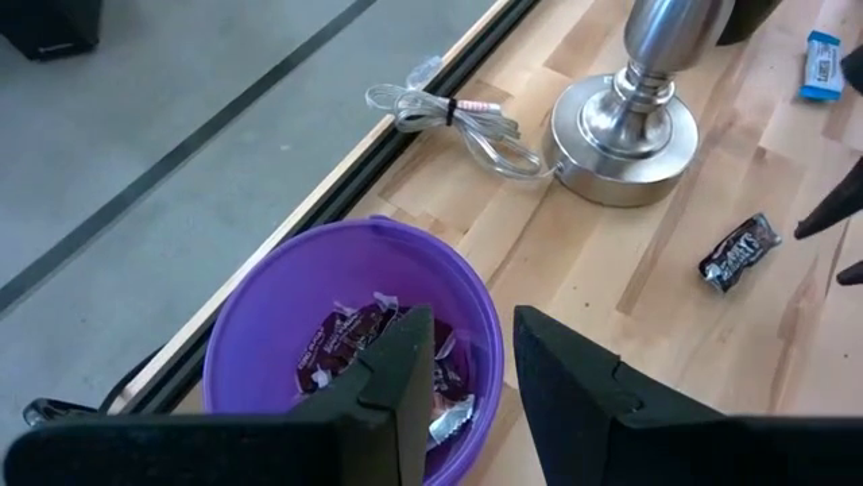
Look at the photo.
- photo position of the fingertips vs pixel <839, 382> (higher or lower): Higher.
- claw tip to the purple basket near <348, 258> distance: 17 centimetres.
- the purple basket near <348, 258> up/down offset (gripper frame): Down 4 centimetres.
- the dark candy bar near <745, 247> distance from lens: 34 centimetres.
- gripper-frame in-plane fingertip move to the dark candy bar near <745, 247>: Right 23 centimetres, then down 6 centimetres.
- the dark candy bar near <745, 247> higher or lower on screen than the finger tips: Higher.
